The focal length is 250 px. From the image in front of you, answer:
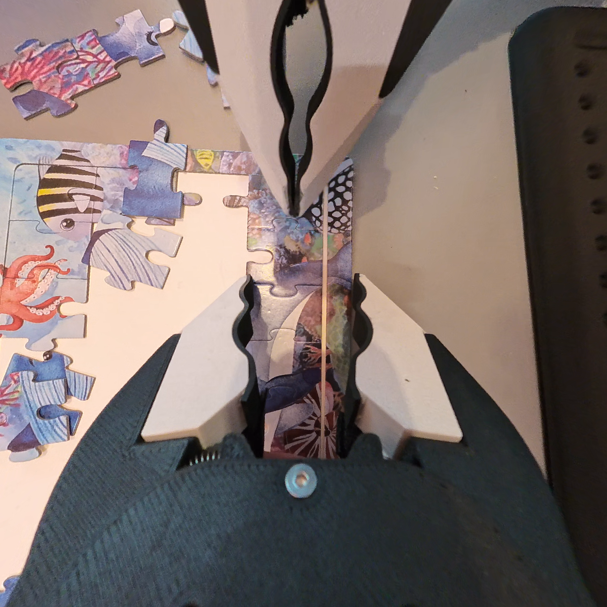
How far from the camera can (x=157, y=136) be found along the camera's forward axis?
15.7 centimetres

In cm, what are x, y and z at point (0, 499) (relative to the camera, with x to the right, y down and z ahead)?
(-16.6, 10.8, 14.0)

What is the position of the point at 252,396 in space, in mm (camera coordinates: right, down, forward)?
(-15, 26, 72)

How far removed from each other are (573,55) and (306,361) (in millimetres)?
248

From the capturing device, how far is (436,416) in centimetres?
6.4

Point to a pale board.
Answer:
(210, 295)

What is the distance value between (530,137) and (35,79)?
1.019 feet

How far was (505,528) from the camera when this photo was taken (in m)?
0.046

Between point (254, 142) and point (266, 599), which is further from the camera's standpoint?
point (254, 142)

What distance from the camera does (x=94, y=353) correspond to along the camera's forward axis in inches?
5.82

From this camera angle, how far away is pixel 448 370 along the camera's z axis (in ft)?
0.253

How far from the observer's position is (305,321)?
0.155 metres

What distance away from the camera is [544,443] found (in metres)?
0.159

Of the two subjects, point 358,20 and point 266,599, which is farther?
point 358,20

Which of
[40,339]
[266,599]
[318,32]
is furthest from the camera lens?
[318,32]

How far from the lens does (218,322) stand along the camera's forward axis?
0.317ft

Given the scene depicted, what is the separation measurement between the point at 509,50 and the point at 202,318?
0.265m

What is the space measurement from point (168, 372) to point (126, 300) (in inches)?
3.99
